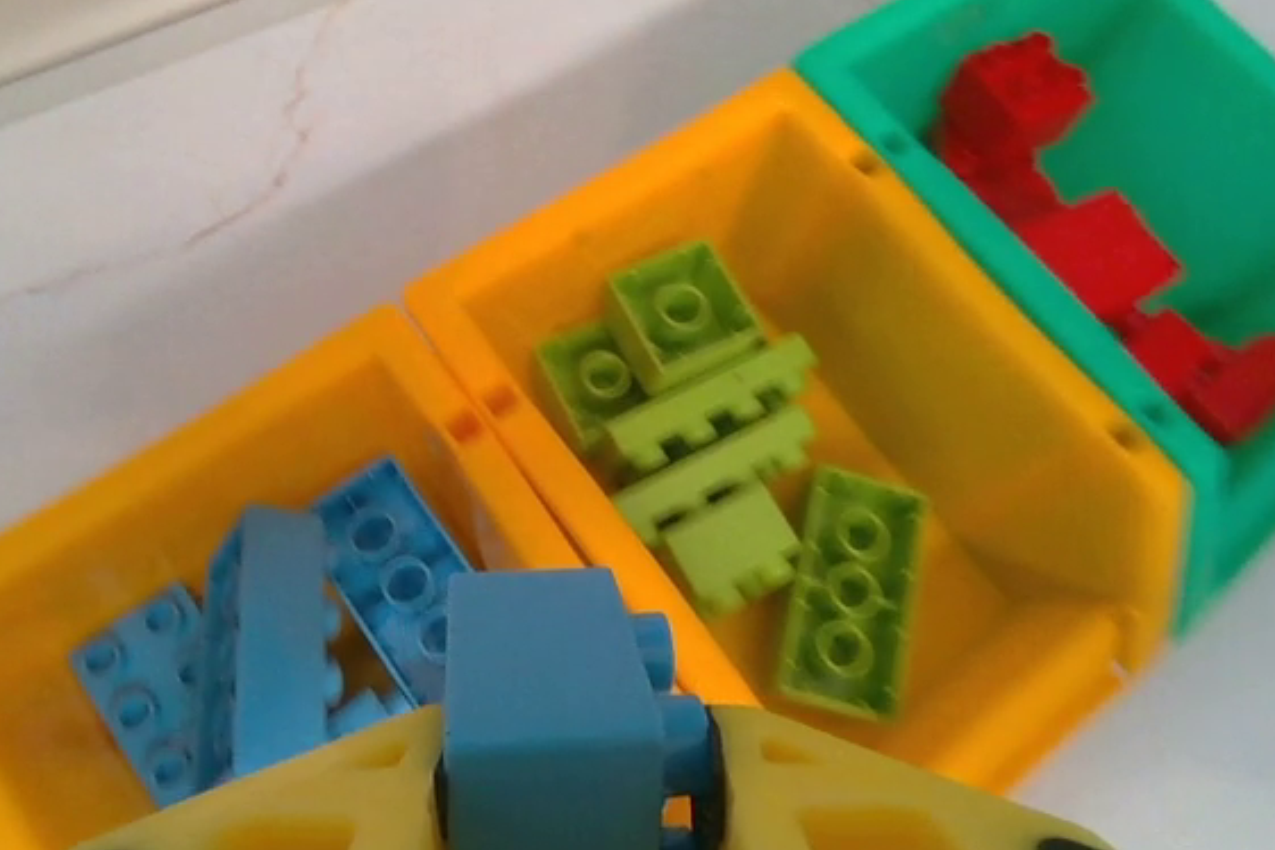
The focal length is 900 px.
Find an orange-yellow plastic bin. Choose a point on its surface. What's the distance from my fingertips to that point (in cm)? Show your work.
Where the fingertips would meet: pixel (584, 754), depth ≈ 9.4 cm
Orange-yellow plastic bin: pixel (939, 394), depth ≈ 24.0 cm
Ahead = object depth - fingertip depth = 24.0 - 9.4 = 14.6 cm
Right of the fingertips ≈ 9.8 cm
Down from the fingertips ≈ -4.2 cm
Distance = √(ahead² + right² + down²) = √(14.6² + 9.8² + (-4.2)²) = 18.1 cm
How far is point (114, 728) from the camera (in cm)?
21.2
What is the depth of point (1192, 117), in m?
0.264
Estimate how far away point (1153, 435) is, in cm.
20.2
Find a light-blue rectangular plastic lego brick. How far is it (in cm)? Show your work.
Pixel: (394, 557)
Edges: (355, 616), (457, 548)
Span in pixels = √((457 - 355)² + (616 - 548)²) = 123 px
Actual span ≈ 3.1 cm
Distance = focal length × actual span / span in pixels = 900 × 3.1 / 123 = 22.7 cm
